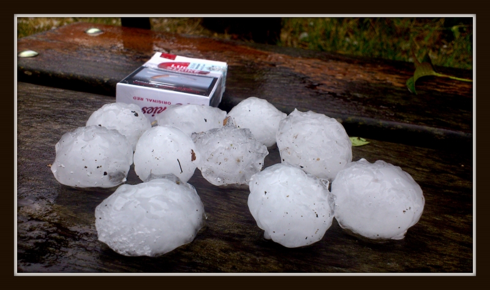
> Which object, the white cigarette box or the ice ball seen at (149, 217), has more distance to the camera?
white cigarette box
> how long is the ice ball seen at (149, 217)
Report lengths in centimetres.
5.7
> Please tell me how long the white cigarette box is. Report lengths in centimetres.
8.4
